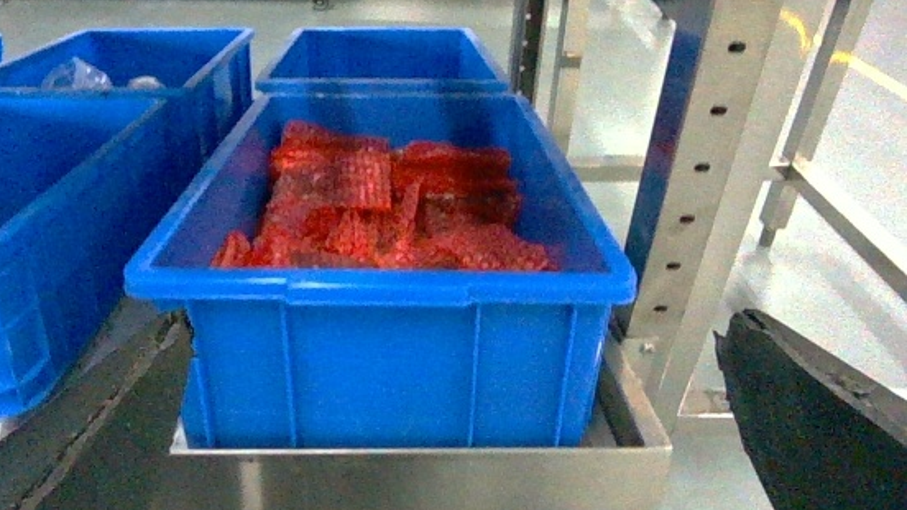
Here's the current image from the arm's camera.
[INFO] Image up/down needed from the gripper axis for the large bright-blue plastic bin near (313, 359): down
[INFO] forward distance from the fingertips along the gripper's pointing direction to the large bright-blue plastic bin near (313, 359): 10 inches
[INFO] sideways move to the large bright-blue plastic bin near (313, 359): 3 inches left
